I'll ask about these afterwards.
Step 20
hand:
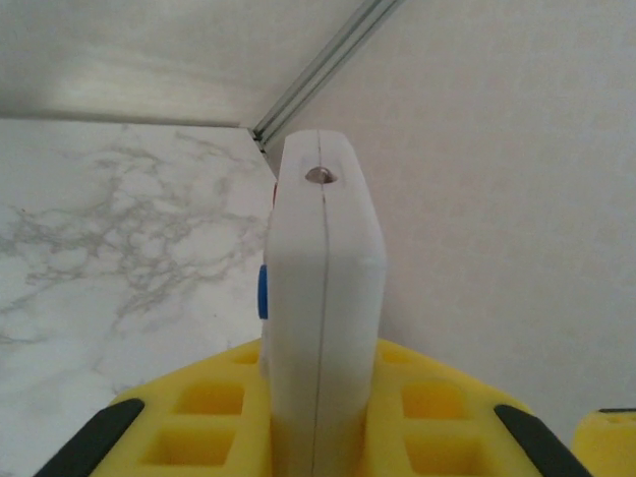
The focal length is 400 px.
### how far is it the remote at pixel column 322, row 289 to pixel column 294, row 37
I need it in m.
0.660 meters

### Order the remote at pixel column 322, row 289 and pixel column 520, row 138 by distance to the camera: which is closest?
the remote at pixel column 322, row 289

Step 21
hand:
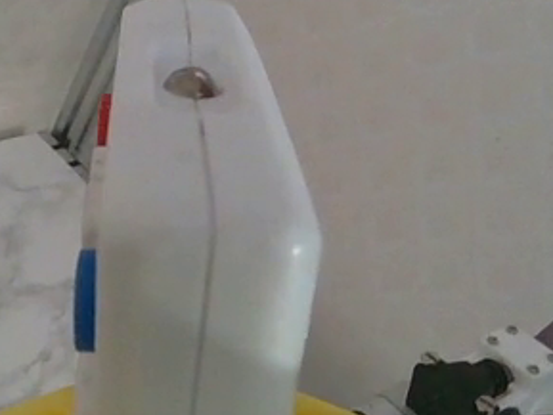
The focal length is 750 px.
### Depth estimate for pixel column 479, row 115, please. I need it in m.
0.641 meters

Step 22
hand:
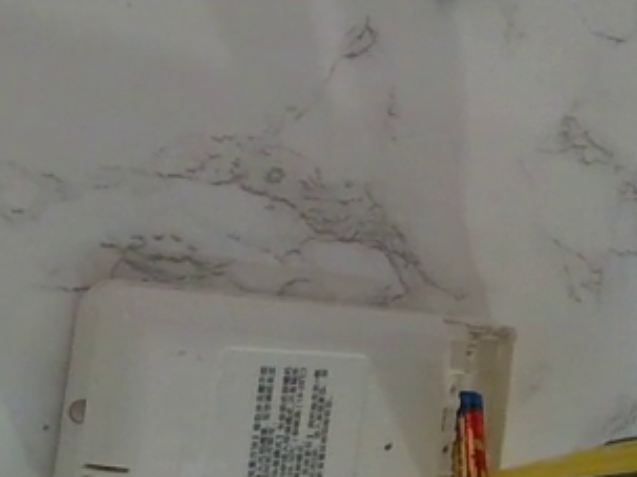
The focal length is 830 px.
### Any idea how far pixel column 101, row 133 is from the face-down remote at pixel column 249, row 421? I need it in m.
0.070 meters

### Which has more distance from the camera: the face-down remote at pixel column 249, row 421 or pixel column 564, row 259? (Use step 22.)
pixel column 564, row 259

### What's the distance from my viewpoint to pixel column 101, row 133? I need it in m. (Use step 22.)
0.175 meters

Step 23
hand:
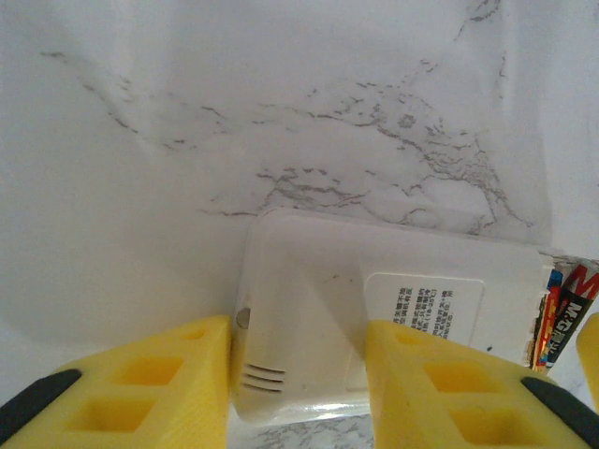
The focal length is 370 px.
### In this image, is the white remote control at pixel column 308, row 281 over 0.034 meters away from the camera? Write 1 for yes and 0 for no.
1

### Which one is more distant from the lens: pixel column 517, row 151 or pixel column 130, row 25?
pixel column 517, row 151

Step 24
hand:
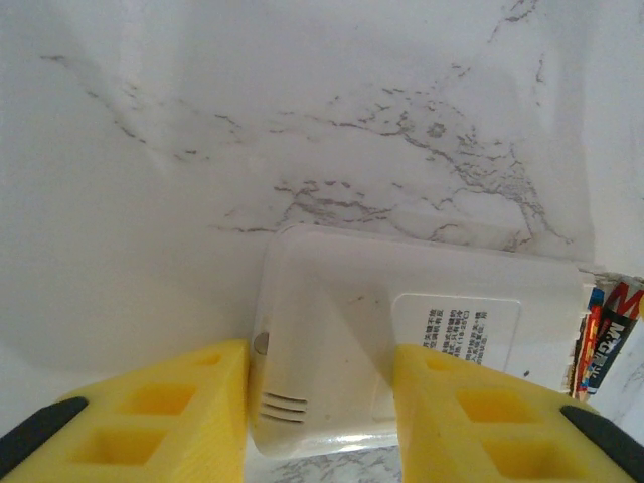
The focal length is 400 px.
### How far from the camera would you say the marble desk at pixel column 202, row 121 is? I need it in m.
0.080 meters

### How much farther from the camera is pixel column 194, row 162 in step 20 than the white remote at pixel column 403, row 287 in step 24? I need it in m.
0.533 meters

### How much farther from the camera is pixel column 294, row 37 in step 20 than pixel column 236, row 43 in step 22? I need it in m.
0.430 meters

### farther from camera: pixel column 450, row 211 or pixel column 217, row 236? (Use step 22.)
pixel column 450, row 211

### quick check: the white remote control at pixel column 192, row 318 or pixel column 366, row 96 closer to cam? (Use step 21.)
the white remote control at pixel column 192, row 318

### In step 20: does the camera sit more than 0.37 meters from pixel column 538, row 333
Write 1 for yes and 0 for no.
1

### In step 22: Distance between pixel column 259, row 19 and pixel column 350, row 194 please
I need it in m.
0.051 meters

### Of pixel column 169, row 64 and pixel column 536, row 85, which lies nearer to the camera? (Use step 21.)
pixel column 169, row 64

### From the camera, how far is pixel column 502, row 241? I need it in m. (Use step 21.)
0.656 meters

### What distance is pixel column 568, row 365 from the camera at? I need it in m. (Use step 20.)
0.592 meters

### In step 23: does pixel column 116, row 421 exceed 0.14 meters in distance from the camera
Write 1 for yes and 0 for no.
0

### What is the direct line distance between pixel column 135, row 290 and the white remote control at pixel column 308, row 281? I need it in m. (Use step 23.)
0.039 meters

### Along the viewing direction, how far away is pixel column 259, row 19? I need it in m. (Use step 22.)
0.197 meters

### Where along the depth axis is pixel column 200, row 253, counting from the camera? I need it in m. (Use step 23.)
0.087 meters

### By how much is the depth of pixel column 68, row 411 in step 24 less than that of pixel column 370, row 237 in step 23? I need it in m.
0.027 meters

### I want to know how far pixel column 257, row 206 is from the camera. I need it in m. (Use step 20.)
0.671 meters

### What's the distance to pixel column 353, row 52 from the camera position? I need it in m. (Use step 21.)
0.683 meters

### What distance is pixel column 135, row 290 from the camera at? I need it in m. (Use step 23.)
0.083 meters

